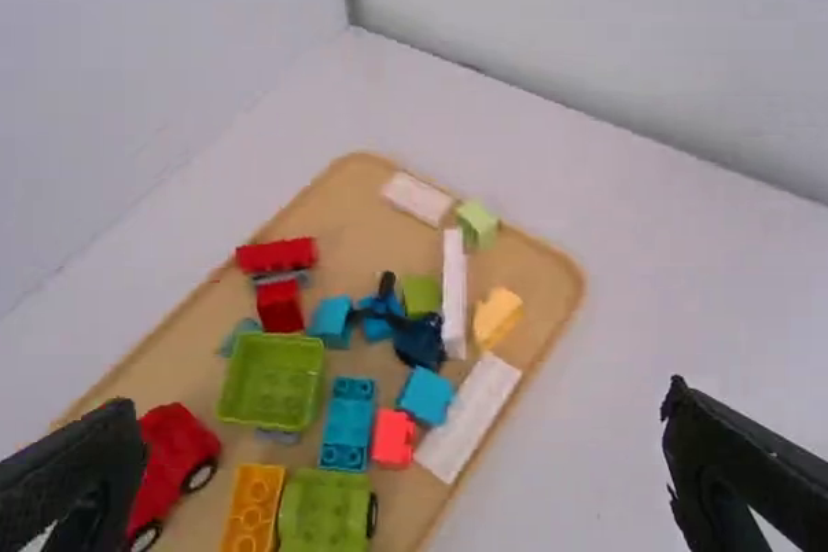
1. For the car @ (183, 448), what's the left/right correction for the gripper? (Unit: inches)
Left: 5.8 in.
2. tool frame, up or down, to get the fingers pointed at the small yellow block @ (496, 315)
Down.
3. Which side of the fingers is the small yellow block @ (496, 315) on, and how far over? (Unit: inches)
Right: 2.8 in.
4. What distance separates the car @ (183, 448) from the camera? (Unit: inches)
14.2 in.
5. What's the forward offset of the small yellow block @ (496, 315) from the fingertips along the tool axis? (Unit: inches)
10.3 in.
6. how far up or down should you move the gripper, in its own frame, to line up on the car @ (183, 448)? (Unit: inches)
Down: 8.7 in.
